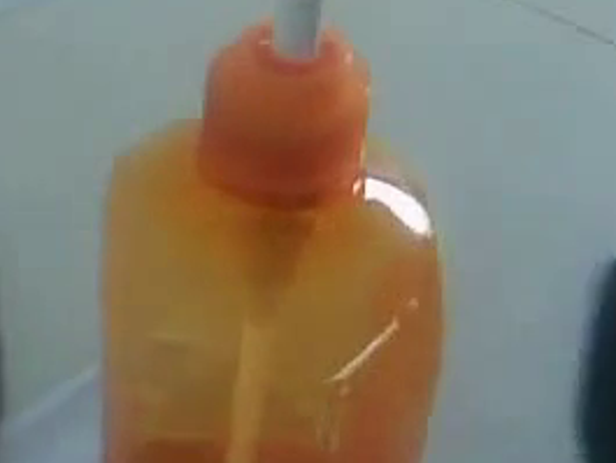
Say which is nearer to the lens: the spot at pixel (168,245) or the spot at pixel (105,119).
The spot at pixel (168,245)
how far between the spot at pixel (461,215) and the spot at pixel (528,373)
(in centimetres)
10.3 cm
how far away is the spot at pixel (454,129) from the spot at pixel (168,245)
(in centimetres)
41.3 cm
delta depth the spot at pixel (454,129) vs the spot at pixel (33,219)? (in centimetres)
9.4 cm
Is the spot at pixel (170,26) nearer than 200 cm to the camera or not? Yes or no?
Yes
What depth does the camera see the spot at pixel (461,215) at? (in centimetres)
58.2 cm
